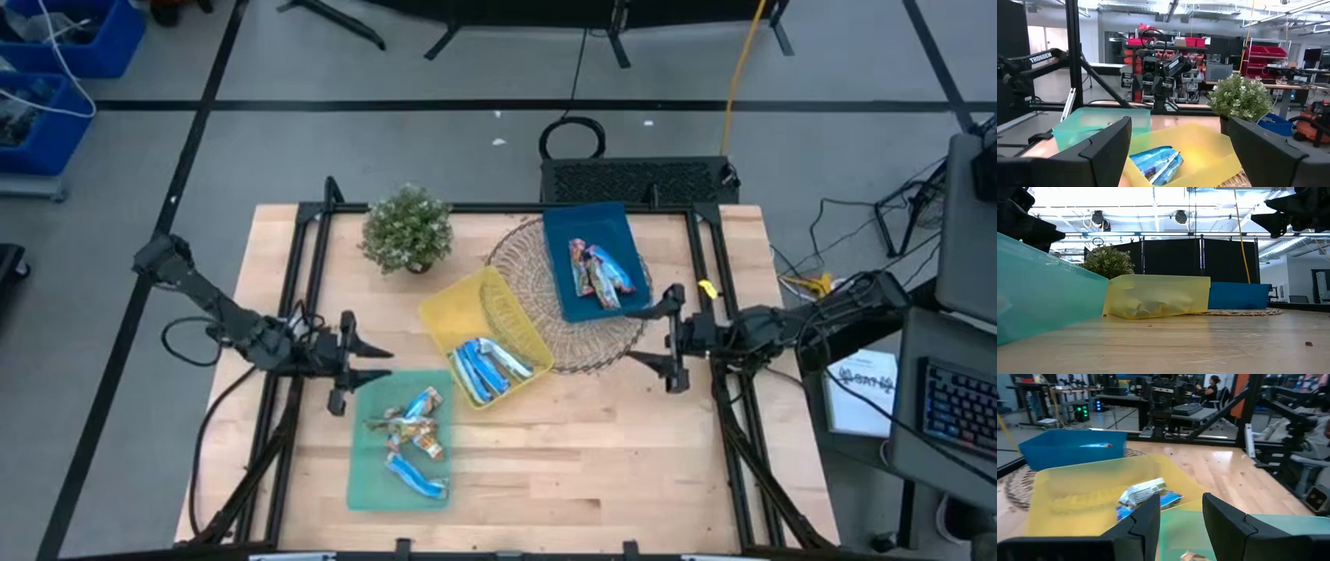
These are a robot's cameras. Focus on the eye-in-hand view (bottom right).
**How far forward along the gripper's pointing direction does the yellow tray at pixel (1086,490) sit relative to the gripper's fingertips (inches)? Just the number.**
9.0

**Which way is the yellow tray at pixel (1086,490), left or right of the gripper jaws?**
left

